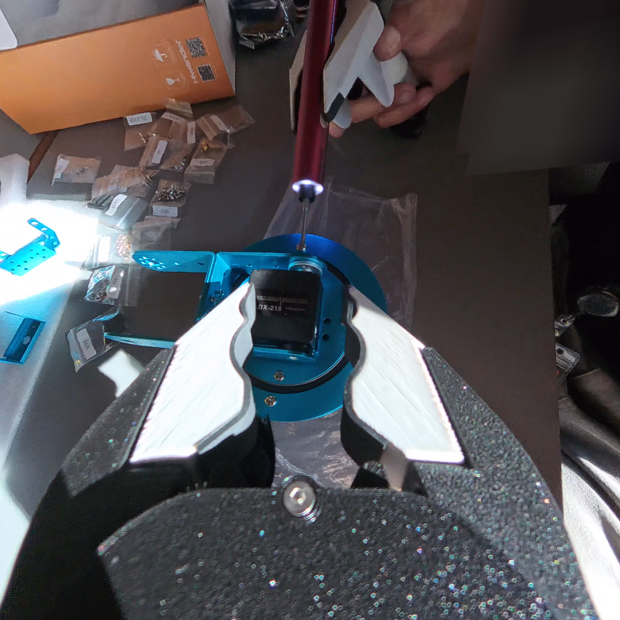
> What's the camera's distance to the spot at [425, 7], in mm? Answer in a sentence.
In camera coordinates, the spot at [425, 7] has a depth of 206 mm.
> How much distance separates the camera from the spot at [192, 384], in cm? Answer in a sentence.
Along the camera's viewing axis, the spot at [192, 384] is 8 cm out.
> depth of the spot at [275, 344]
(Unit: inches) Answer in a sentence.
The distance from the camera to the spot at [275, 344] is 6 in.
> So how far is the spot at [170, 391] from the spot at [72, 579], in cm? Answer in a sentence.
distance from the spot at [170, 391] to the spot at [72, 579] is roughly 4 cm
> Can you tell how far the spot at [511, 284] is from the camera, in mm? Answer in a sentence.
Looking through the camera, the spot at [511, 284] is about 246 mm away.
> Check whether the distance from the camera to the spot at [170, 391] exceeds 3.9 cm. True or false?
True
